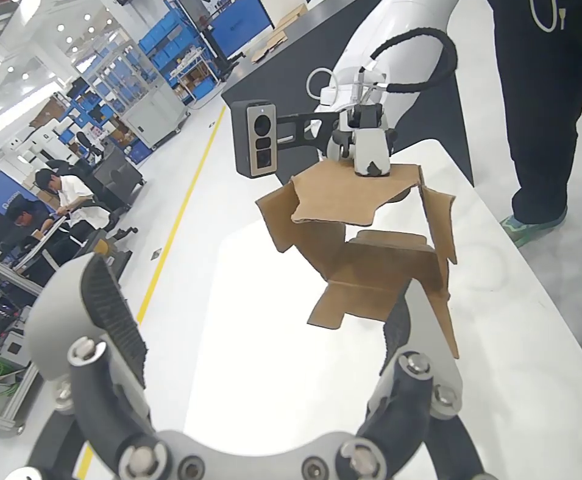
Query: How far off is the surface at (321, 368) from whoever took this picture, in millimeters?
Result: The depth of the surface at (321, 368) is 447 mm.
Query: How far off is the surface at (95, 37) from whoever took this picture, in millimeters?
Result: The depth of the surface at (95, 37) is 5308 mm.
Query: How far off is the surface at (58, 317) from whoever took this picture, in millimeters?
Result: The depth of the surface at (58, 317) is 76 mm.
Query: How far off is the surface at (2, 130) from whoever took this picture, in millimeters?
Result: The depth of the surface at (2, 130) is 5084 mm.
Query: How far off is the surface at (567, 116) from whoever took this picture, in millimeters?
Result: The depth of the surface at (567, 116) is 787 mm.
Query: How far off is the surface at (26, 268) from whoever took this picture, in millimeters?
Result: The depth of the surface at (26, 268) is 2401 mm.
